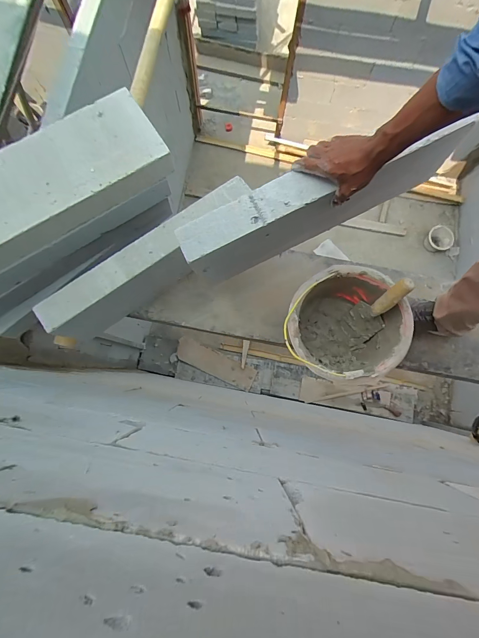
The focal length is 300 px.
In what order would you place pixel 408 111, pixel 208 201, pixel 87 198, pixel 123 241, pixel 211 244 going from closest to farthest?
pixel 408 111
pixel 211 244
pixel 87 198
pixel 208 201
pixel 123 241

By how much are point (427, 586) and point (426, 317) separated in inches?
29.39

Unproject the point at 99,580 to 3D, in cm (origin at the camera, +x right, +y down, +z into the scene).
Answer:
(-8.0, 15.0, 17.3)

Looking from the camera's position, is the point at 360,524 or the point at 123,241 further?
the point at 123,241

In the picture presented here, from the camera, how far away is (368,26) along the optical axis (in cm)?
193.8

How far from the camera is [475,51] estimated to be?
326mm

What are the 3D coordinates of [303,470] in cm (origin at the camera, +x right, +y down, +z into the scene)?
(10.4, 24.7, 49.4)

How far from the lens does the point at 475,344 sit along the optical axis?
0.906 metres

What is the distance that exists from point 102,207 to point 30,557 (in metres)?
0.689

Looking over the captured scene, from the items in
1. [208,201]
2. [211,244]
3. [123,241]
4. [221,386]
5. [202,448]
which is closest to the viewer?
[202,448]

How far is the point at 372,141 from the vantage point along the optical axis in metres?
0.469

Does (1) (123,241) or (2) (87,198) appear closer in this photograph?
(2) (87,198)

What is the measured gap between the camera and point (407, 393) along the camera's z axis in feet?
8.400

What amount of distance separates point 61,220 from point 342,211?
61.9 cm

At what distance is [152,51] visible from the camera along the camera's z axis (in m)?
1.096

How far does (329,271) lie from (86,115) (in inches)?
25.87

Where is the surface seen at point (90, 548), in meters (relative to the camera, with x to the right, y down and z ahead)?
(-0.098, 0.151, 0.199)

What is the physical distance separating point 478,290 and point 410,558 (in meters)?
0.625

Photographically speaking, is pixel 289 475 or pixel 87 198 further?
pixel 87 198

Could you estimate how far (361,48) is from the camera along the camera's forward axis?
6.802 feet

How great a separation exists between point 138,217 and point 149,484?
704mm

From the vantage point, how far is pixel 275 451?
59.4 cm

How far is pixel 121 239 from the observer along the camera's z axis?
84.7 cm
